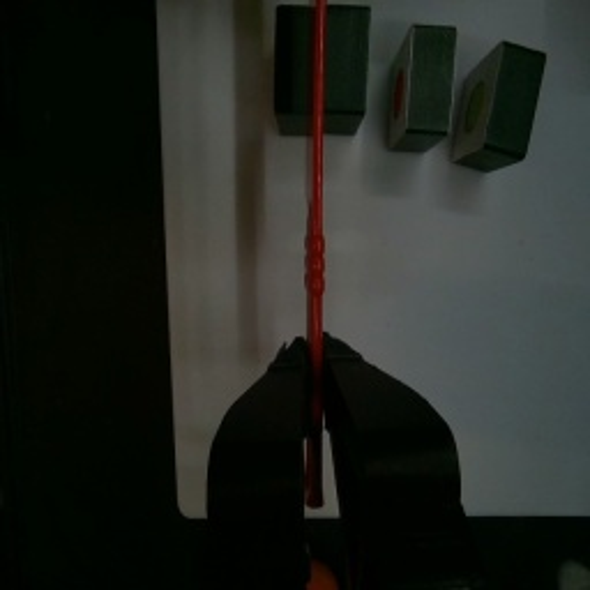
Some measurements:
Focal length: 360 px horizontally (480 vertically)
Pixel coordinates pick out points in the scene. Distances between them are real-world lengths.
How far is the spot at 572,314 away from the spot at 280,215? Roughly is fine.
Around 15 cm
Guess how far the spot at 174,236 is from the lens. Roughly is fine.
Around 18 cm
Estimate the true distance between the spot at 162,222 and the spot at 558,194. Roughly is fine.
Around 20 cm
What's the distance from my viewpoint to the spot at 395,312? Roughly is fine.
Around 18 cm
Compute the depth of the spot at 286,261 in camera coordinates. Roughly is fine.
Around 18 cm
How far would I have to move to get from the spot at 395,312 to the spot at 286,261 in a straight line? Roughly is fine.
Around 6 cm
